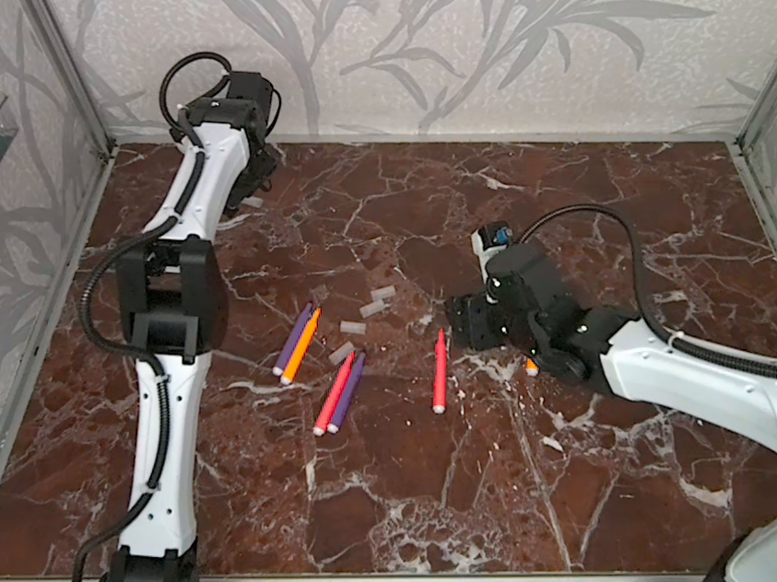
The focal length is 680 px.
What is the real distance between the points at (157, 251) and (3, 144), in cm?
25.8
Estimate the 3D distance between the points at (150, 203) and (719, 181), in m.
0.981
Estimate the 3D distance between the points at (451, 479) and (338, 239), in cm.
41.2
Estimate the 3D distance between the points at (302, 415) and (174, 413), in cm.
26.7
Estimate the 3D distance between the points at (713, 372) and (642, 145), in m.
0.765
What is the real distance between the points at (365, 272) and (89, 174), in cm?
57.1
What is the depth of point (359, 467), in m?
0.865
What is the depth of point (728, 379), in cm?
52.6
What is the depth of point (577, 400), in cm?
92.4
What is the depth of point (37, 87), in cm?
107.4
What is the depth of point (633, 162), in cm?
121.0
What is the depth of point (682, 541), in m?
0.813
